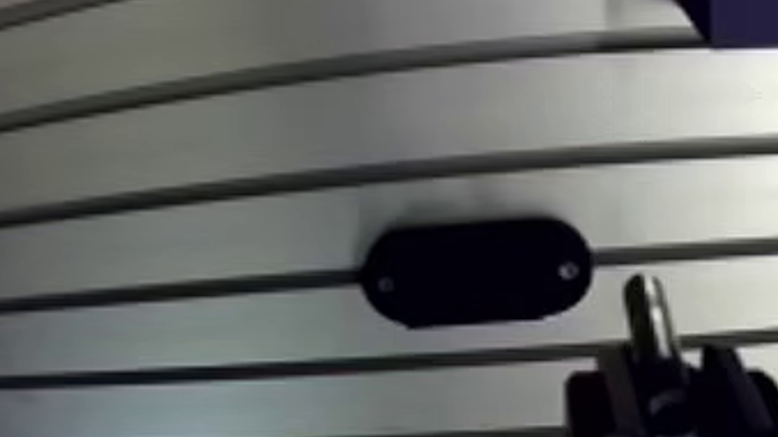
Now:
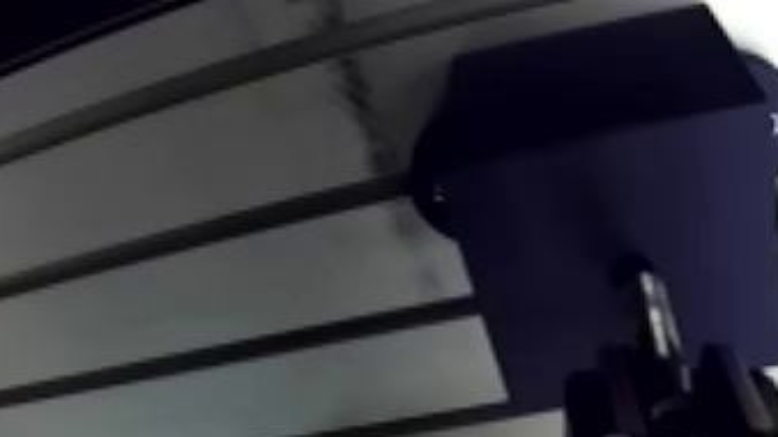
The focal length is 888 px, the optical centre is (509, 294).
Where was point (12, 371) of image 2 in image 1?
[188, 62]
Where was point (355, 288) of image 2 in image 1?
[545, 8]
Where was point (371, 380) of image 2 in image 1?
[533, 104]
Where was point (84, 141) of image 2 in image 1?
out of view
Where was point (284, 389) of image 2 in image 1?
[452, 104]
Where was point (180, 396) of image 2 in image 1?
[351, 102]
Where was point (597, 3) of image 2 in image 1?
out of view
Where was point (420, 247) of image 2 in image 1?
out of view
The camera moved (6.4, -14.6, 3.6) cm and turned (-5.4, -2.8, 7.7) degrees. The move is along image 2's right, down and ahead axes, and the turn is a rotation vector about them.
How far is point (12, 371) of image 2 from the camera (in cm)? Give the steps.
In image 1: (188, 62)
Lens distortion: too large to triangulate
Depth by eye ≈ 31.6 cm
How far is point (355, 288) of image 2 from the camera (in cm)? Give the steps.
In image 1: (545, 8)
Lens distortion: too large to triangulate
Depth by eye ≈ 29.3 cm
